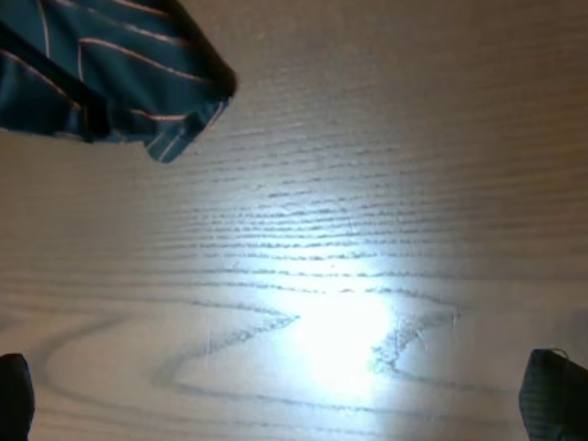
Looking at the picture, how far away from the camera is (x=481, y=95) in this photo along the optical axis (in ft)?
0.722

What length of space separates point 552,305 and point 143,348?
0.233 metres

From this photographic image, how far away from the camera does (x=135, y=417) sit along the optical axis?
33.3cm

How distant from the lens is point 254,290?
0.278m

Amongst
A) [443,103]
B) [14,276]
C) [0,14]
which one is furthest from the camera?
[14,276]

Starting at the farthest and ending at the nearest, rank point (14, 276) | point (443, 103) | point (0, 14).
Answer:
1. point (14, 276)
2. point (0, 14)
3. point (443, 103)

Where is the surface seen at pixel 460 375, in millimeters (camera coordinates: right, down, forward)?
(90, 84, 274)

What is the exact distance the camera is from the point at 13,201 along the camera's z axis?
0.287m

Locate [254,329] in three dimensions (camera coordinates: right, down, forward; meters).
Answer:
(-0.023, 0.063, 0.289)

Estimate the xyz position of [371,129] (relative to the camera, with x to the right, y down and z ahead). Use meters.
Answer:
(0.036, -0.043, 0.234)

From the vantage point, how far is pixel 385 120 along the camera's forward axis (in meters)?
0.231

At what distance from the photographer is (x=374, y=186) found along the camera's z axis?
244 mm

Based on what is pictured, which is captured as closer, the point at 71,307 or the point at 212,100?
the point at 212,100

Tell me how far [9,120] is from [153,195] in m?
0.089

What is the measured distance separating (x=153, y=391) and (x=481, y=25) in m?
0.280

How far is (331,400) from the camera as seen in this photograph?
0.974 ft

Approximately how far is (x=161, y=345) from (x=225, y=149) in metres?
0.135

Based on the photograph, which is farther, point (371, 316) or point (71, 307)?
point (71, 307)

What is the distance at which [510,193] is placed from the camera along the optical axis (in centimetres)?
23.4

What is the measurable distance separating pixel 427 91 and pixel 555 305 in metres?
0.124

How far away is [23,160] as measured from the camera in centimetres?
27.5

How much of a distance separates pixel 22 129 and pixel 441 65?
8.63 inches
